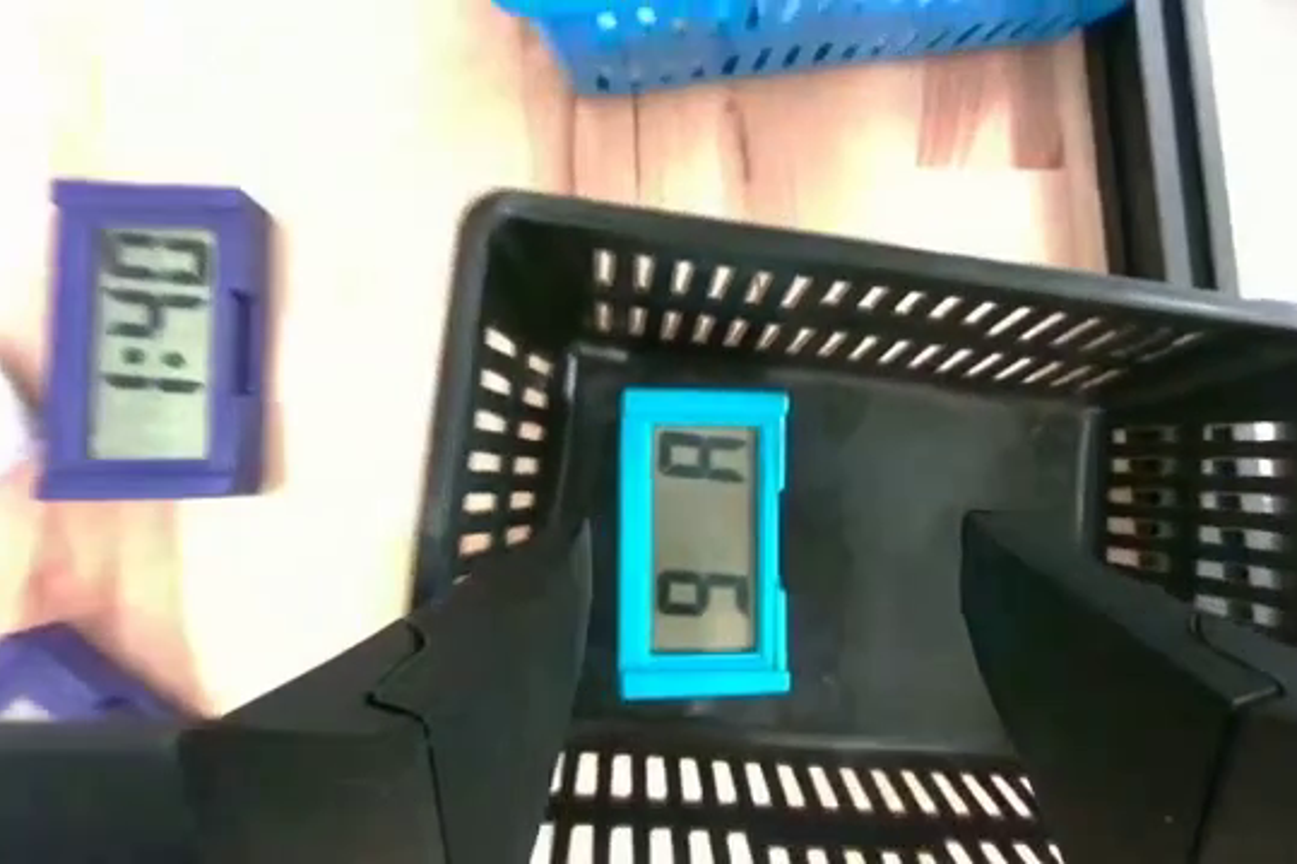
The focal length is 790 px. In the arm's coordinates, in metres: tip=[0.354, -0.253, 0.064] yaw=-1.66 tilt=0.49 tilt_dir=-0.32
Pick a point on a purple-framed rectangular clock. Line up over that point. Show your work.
Purple-framed rectangular clock: at (157, 326)
Going straight down, the gripper lands at: (738, 549)
Offset right in the picture ~ -0.115 m
Offset up in the picture ~ 0.044 m
Picture right, in the arm's axes = (cos(yaw), sin(yaw)) = (cos(-1.66), sin(-1.66)) = (-0.089, -0.996)
Picture up, in the arm's axes = (-sin(yaw), cos(yaw)) = (0.996, -0.089)
Move = offset right * picture right + offset up * picture up = -0.115 * (-0.089, -0.996) + 0.044 * (0.996, -0.089) = (0.054, 0.111) m
Goal = tip + move = (0.354, -0.253) + (0.054, 0.111) = (0.408, -0.142) m
Distance to move = sqrt(0.054**2 + 0.111**2) = 0.123 m
Lined up already (within 0.02 m)? 0.123 >= 0.02, so no
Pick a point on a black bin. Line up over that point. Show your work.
Black bin: at (1110, 405)
Going straight down, the gripper lands at: (738, 549)
Offset right in the picture ~ 0.089 m
Offset up in the picture ~ 0.033 m
Picture right, in the arm's axes = (cos(yaw), sin(yaw)) = (cos(-1.66), sin(-1.66)) = (-0.089, -0.996)
Picture up, in the arm's axes = (-sin(yaw), cos(yaw)) = (0.996, -0.089)
Move = offset right * picture right + offset up * picture up = 0.089 * (-0.089, -0.996) + 0.033 * (0.996, -0.089) = (0.025, -0.092) m
Goal = tip + move = (0.354, -0.253) + (0.025, -0.092) = (0.379, -0.345) m
Distance to move = sqrt(0.025**2 + (-0.092)**2) = 0.095 m
Lined up already (within 0.02 m)? 0.095 >= 0.02, so no
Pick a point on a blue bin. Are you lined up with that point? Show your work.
Blue bin: at (643, 44)
Going straight down, the gripper lands at: (738, 549)
Offset right in the picture ~ -0.021 m
Offset up in the picture ~ 0.097 m
Picture right, in the arm's axes = (cos(yaw), sin(yaw)) = (cos(-1.66), sin(-1.66)) = (-0.089, -0.996)
Picture up, in the arm's axes = (-sin(yaw), cos(yaw)) = (0.996, -0.089)
Move = offset right * picture right + offset up * picture up = -0.021 * (-0.089, -0.996) + 0.097 * (0.996, -0.089) = (0.098, 0.012) m
Goal = tip + move = (0.354, -0.253) + (0.098, 0.012) = (0.452, -0.241) m
Distance to move = sqrt(0.098**2 + 0.012**2) = 0.099 m
Lined up (within 0.02 m)? 0.099 >= 0.02, so no
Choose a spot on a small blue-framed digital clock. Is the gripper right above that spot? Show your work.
Small blue-framed digital clock: at (703, 434)
Going straight down, the gripper lands at: (738, 549)
Offset right in the picture ~ -0.007 m
Offset up in the picture ~ 0.024 m
Picture right, in the arm's axes = (cos(yaw), sin(yaw)) = (cos(-1.66), sin(-1.66)) = (-0.089, -0.996)
Picture up, in the arm's axes = (-sin(yaw), cos(yaw)) = (0.996, -0.089)
Move = offset right * picture right + offset up * picture up = -0.007 * (-0.089, -0.996) + 0.024 * (0.996, -0.089) = (0.025, 0.005) m
Goal = tip + move = (0.354, -0.253) + (0.025, 0.005) = (0.379, -0.248) m
Distance to move = sqrt(0.025**2 + 0.005**2) = 0.025 m
Lined up (within 0.02 m)? 0.025 >= 0.02, so no
